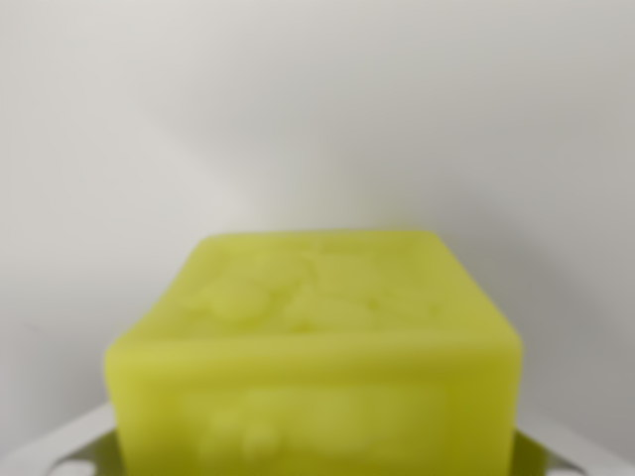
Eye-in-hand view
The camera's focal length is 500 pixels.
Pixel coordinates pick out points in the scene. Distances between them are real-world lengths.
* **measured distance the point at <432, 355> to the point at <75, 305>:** 0.087 metres.
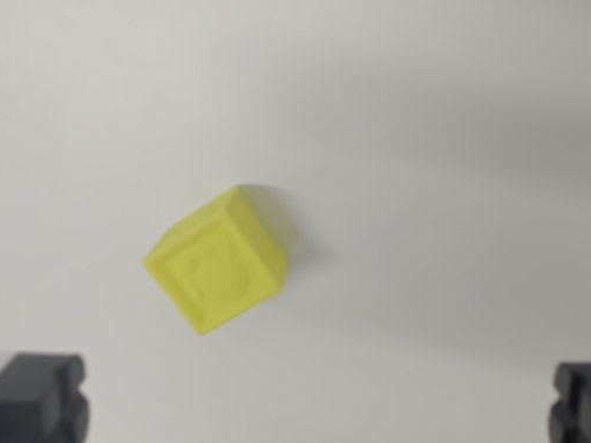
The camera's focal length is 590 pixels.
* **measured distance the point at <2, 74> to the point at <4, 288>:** 0.130 metres.
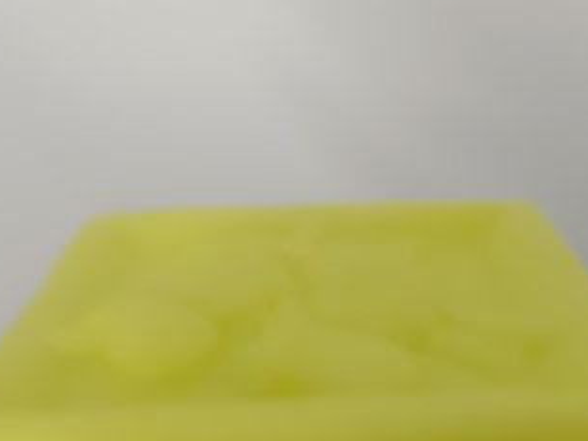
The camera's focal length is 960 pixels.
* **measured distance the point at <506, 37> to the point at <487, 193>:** 0.041 metres.
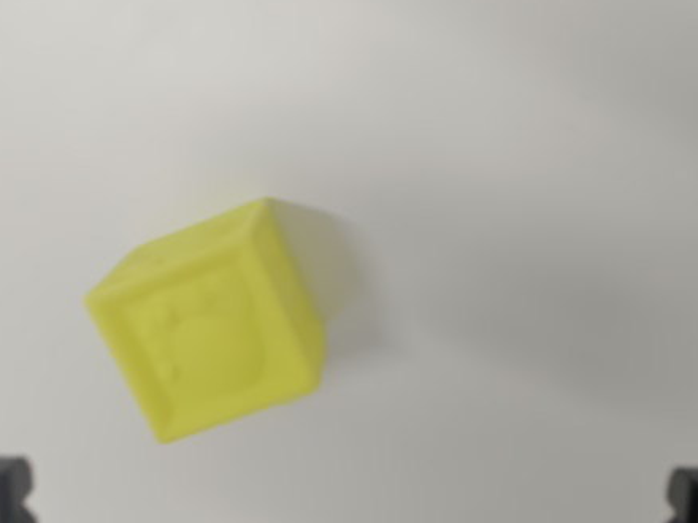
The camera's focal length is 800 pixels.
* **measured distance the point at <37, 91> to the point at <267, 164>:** 0.079 metres.
